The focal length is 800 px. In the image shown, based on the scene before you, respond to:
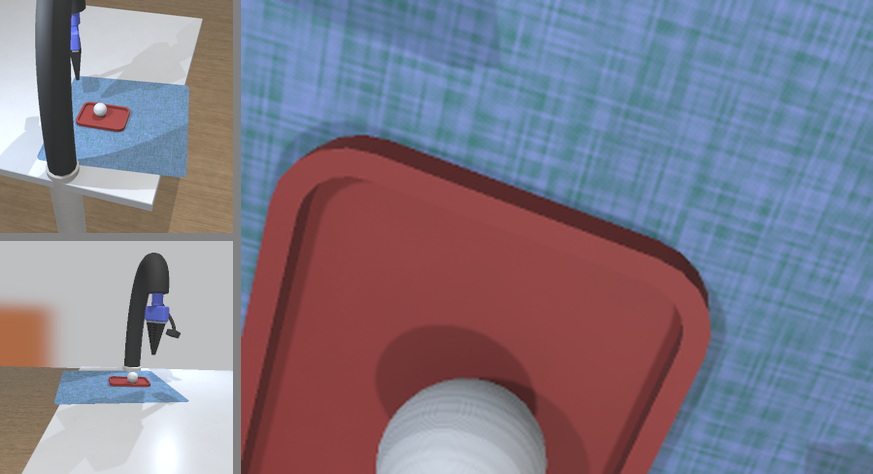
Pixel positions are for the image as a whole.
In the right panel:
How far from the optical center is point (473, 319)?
0.22 metres

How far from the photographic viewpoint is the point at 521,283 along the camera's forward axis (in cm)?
21.0

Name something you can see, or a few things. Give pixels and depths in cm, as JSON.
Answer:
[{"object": "tray", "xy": [413, 321], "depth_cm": 21.9}, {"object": "ball", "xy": [462, 465], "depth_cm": 18.8}]

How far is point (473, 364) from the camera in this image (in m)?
0.22

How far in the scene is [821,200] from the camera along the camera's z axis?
193 mm

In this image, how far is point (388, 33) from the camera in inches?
7.56

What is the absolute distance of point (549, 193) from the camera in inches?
7.96

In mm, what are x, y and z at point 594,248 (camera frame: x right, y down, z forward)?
(9, 3, 194)

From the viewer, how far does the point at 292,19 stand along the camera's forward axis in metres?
0.19

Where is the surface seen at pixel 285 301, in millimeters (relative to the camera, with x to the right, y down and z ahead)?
(-72, 17, 219)

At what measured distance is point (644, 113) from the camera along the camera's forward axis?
0.19 m
